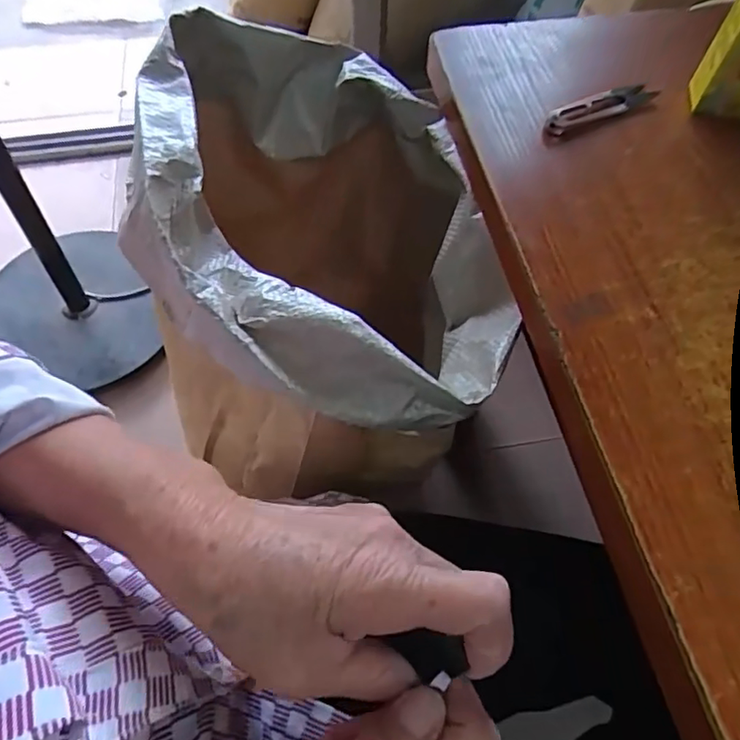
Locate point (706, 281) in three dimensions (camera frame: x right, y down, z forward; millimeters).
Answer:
(214, -56, 360)

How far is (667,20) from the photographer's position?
1.638 ft

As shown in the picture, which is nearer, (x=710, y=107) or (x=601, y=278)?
(x=601, y=278)

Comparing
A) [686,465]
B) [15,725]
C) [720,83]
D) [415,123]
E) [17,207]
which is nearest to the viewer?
[15,725]

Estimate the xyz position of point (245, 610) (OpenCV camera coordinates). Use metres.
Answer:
(-0.043, 0.084, 0.197)

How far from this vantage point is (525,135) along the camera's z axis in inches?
16.88

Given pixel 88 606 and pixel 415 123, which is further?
pixel 415 123

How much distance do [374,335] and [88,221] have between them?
3.805ft

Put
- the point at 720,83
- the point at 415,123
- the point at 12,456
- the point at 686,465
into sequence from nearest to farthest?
the point at 12,456 < the point at 686,465 < the point at 720,83 < the point at 415,123

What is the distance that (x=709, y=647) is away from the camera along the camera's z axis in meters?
0.257

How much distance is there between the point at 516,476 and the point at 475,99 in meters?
0.653

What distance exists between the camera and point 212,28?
0.483 meters

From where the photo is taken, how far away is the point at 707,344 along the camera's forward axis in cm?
33.6

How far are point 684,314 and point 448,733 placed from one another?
0.275m

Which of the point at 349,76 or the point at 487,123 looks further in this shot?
the point at 349,76

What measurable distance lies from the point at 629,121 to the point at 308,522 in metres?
0.394

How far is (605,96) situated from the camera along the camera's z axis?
43.7 cm

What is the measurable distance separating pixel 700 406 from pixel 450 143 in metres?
0.274

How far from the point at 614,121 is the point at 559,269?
0.150 meters

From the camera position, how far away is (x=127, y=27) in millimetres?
1462

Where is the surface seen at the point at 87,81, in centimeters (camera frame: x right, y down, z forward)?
(-70.4, -71.9, 141.1)

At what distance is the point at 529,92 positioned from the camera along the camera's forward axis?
0.447 metres

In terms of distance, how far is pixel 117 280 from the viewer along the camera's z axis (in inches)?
39.75
